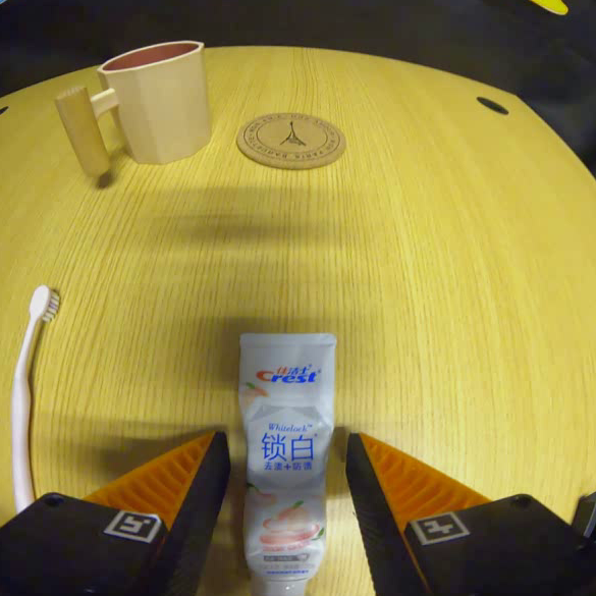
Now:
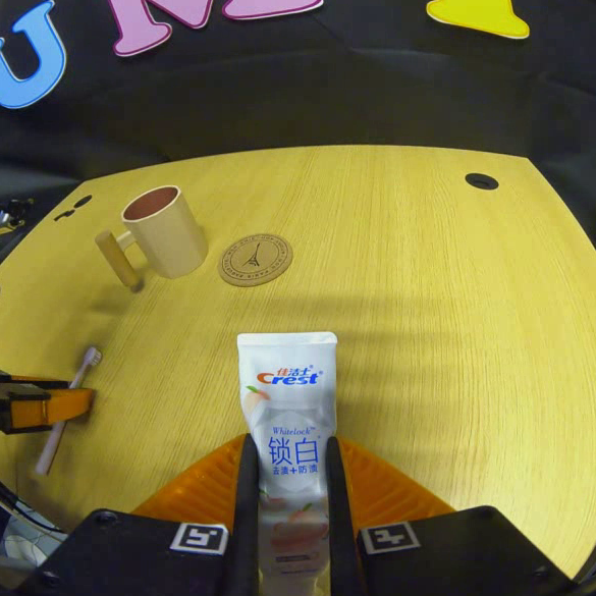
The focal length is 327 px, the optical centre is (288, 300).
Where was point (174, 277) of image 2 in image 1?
[167, 162]
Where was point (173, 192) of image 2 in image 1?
[190, 46]
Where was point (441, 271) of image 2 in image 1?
[503, 181]
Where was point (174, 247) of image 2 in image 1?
[175, 115]
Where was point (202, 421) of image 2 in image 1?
hidden
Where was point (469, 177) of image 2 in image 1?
[479, 100]
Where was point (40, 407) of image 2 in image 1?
moved
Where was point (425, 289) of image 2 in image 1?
[499, 197]
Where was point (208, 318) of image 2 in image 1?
[249, 216]
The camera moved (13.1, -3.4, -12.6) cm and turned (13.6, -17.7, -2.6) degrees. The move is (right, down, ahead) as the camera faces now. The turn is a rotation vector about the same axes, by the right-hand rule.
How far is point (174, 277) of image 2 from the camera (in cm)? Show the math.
Same point in image 1: (167, 162)
Lens distortion: too large to triangulate
Estimated depth: about 40.4 cm
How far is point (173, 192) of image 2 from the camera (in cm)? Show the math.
Same point in image 1: (190, 46)
Lens distortion: too large to triangulate
Estimated depth: about 37.2 cm
